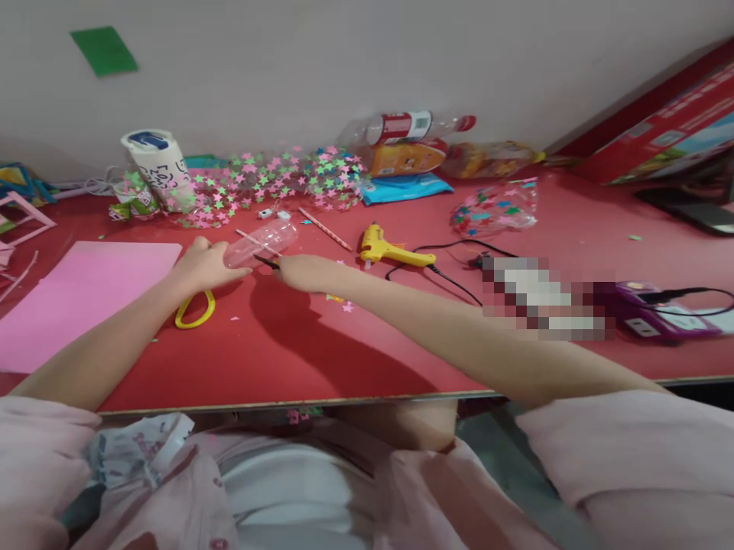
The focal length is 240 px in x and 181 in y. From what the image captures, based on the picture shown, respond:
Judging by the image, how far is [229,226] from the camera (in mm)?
433

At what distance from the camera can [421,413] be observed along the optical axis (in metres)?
0.395

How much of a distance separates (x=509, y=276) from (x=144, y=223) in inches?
26.33

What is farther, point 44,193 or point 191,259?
point 44,193

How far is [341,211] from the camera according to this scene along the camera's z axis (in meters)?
0.531

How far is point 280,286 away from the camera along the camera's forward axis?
37.0cm

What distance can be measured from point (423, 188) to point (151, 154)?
0.542m

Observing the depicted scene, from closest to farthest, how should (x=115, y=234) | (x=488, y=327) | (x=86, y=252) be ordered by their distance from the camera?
(x=488, y=327) → (x=86, y=252) → (x=115, y=234)

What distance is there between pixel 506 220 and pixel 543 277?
124mm

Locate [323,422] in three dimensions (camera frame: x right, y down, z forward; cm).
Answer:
(-7.3, 34.3, 43.9)

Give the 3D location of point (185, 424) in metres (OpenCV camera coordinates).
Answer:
(-0.177, 0.209, 0.202)

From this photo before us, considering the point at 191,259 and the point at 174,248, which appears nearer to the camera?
the point at 191,259

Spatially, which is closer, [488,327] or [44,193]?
[488,327]

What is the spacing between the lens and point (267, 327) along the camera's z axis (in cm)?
32.0

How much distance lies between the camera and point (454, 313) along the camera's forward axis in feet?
0.814

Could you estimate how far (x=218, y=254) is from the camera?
0.292m

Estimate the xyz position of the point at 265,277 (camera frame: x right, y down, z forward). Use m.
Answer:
(-0.156, 0.006, 0.368)

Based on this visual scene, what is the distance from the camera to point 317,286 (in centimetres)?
28.3

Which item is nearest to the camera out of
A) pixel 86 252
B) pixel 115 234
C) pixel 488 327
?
pixel 488 327

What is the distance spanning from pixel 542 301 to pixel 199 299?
0.511m

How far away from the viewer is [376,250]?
1.468 feet

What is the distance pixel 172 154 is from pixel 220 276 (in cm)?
30.0

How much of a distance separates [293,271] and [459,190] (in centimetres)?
50.7
